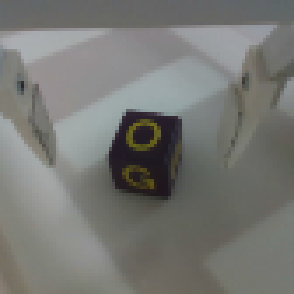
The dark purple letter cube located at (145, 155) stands 3.5 cm high.
